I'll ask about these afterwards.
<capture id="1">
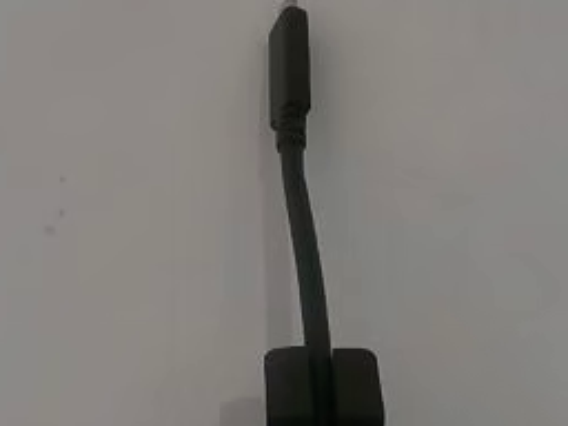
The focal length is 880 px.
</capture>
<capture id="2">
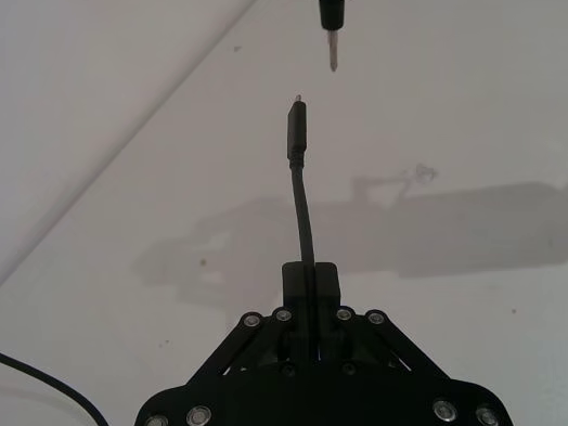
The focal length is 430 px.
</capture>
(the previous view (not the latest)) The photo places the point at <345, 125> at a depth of 214 millimetres.
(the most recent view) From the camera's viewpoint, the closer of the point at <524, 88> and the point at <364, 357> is the point at <364, 357>.
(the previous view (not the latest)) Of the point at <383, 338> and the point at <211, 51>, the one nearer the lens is the point at <383, 338>.
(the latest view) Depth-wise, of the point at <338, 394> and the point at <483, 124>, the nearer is the point at <338, 394>.
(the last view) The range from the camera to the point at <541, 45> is 376 millimetres.
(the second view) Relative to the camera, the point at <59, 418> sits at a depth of 322 millimetres.
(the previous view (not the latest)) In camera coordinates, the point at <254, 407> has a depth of 199 millimetres.
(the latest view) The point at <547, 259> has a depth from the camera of 268 millimetres.
